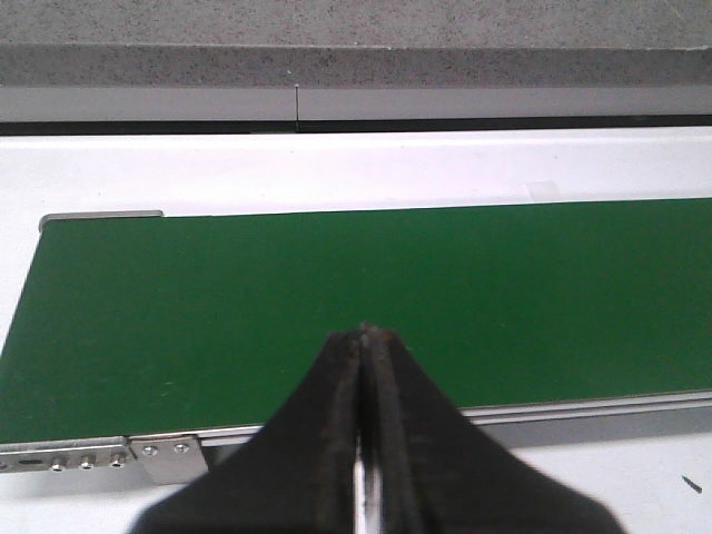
Input: How far does the green belt at [279, 302] lie from the point of view of this shot? Use millimetres.
Output: Close to 335 mm.
Input: What is the depth value of the point at [465, 315]? Use millimetres.
Output: It's roughly 337 mm from the lens.
Input: Is the point at [362, 412] nearer than 50 mm to the camera or not?
Output: No.
Input: From the camera, how far is the point at [134, 336]? Use millimetres.
Output: Approximately 315 mm.
Input: In this picture, how far from the camera is the point at [94, 196]? Use millimetres.
Output: It's roughly 469 mm from the lens.
Input: Which one is closer to the lens, the point at [582, 243] or the point at [318, 494], in this image?
Output: Closer: the point at [318, 494]
Input: I'd like to know the distance between the green belt at [279, 302] and the point at [134, 336]. Use millimetres.
Output: roughly 85 mm
Input: What is the Euclidean distance between the point at [97, 203] and the point at [94, 196]? Use millimetres.
Output: Best guess: 9 mm.
